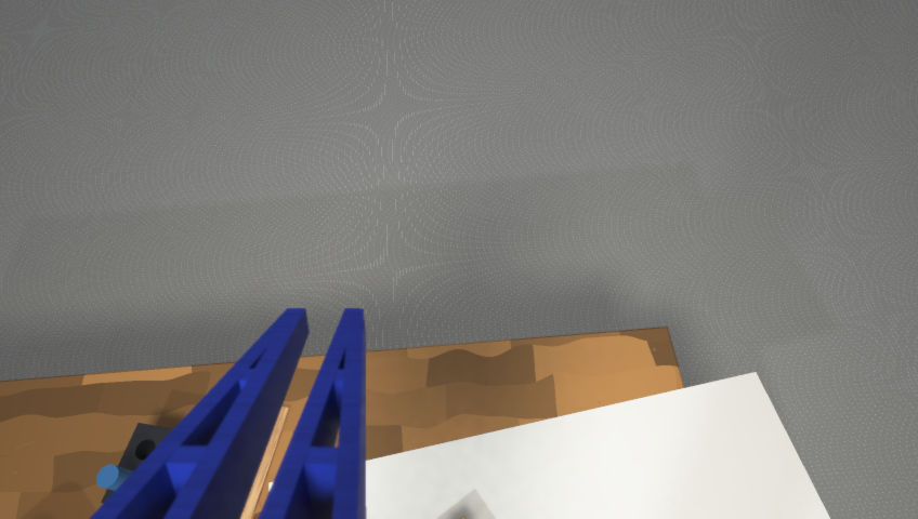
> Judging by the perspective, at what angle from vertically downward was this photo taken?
31°
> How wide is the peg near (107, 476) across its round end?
1.6 centimeters
